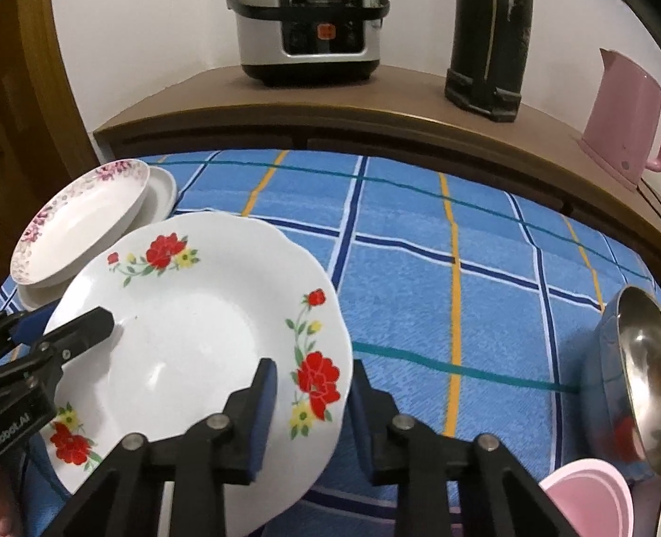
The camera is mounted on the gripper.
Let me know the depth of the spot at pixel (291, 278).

142 mm

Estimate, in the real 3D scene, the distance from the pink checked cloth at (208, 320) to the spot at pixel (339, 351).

I can't tell, because I don't see any pink checked cloth.

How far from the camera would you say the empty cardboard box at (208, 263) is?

No empty cardboard box in view, so I can't say.

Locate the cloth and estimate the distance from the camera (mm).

(457, 265), 189 mm

